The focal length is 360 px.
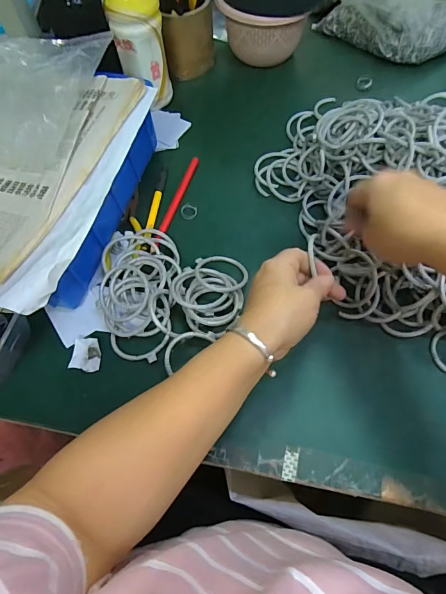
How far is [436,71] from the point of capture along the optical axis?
576mm

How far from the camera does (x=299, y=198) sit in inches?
17.97

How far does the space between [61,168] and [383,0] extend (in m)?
0.546

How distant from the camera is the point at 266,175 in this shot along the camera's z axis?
18.79 inches

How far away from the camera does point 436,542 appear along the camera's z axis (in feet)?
1.271

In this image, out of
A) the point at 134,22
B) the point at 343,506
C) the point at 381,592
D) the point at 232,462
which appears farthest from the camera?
the point at 343,506

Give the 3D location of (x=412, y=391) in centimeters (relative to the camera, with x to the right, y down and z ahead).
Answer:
(18.7, 9.3, 35.7)

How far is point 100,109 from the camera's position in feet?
1.304

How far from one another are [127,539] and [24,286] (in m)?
0.210

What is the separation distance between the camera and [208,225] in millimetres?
458

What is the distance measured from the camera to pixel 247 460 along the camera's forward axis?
0.338 metres

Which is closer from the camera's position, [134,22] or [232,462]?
[232,462]

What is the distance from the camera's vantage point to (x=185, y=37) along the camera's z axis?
0.517 meters

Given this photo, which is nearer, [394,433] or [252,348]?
[252,348]

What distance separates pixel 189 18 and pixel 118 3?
10.9 cm

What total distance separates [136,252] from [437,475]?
0.375m

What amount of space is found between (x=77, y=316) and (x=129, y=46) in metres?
0.351

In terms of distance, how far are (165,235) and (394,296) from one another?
0.272 metres

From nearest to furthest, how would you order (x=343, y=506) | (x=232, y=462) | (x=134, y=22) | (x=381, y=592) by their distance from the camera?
1. (x=381, y=592)
2. (x=232, y=462)
3. (x=134, y=22)
4. (x=343, y=506)

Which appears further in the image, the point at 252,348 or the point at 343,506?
the point at 343,506

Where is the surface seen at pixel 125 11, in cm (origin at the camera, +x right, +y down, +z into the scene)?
(-11.5, -33.9, 43.1)

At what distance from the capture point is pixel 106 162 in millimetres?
368

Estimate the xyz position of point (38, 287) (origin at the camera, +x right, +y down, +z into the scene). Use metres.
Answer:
(-0.154, -0.008, 0.304)
